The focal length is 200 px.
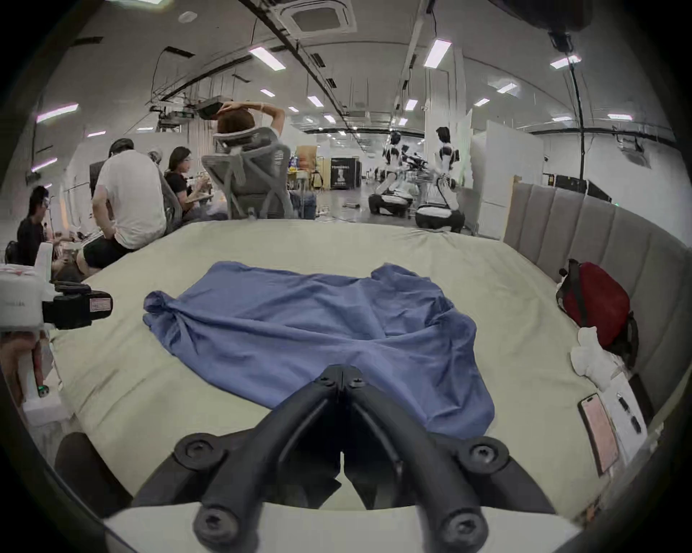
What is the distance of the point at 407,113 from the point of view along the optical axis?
5421 mm

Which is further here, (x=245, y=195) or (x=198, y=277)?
(x=245, y=195)

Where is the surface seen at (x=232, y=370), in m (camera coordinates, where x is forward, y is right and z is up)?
(0.244, -0.162, -0.133)

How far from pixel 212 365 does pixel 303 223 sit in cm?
86.0

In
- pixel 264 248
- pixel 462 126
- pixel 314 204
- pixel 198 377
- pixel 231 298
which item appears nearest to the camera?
pixel 198 377

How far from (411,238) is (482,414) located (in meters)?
0.73

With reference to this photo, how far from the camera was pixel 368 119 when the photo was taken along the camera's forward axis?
6.00 meters

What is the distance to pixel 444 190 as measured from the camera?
8.202 feet

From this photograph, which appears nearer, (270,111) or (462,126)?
(270,111)

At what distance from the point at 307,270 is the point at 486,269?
0.57 m

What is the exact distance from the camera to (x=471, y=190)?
8.913 feet

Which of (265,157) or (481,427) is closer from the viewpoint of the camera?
(481,427)

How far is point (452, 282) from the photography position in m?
0.50

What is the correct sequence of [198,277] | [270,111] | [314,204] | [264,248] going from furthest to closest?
[314,204]
[270,111]
[264,248]
[198,277]

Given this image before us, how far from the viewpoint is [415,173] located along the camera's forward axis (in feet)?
10.70

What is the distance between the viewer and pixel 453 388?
0.22 m

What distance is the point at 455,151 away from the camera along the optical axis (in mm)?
2124

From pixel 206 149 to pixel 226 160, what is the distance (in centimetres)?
733.3

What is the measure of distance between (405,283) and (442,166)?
259.9 centimetres

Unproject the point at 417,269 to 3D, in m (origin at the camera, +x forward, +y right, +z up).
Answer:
(0.563, 0.204, 0.020)

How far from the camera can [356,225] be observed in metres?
0.97

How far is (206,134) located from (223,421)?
28.136 ft

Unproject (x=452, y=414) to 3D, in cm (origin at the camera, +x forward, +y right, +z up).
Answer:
(19.0, 12.8, -16.7)
